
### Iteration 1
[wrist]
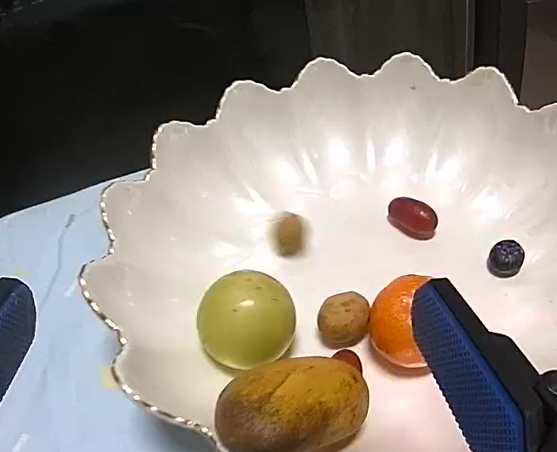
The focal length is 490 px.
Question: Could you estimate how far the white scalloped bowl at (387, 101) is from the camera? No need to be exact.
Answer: 33 cm

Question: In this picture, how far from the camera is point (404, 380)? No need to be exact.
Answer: 23 cm

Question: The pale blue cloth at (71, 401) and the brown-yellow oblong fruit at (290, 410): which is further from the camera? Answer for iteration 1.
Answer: The pale blue cloth

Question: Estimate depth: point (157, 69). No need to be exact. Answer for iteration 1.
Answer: 65 cm


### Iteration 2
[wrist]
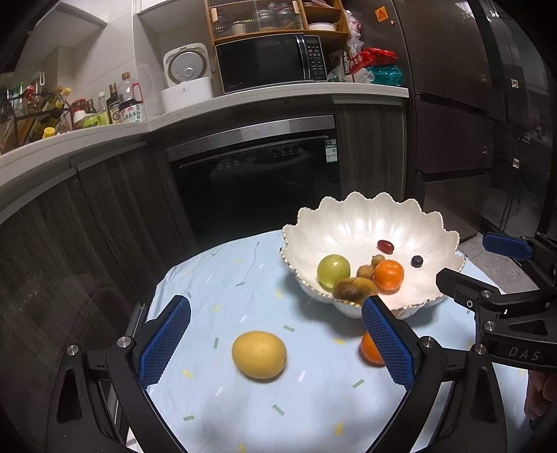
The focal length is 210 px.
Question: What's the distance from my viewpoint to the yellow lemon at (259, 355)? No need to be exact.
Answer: 18 cm

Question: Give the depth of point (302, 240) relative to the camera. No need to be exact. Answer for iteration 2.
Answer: 35 cm

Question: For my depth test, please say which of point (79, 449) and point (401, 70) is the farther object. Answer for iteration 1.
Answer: Point (401, 70)

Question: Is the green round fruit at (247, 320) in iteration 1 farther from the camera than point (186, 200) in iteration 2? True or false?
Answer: False

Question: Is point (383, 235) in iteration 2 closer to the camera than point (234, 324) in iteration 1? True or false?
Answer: False

